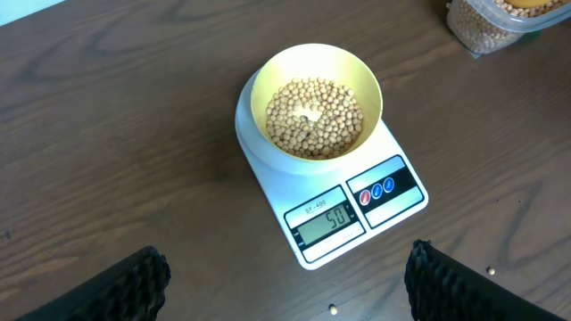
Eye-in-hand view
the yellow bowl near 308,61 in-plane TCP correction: Right 0.021 meters, then up 0.034 meters
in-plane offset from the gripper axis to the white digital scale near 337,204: Right 0.051 meters, then down 0.097 meters
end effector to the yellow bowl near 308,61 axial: 0.238 meters
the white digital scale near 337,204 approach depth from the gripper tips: 0.176 meters
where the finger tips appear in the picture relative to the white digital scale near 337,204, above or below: Below
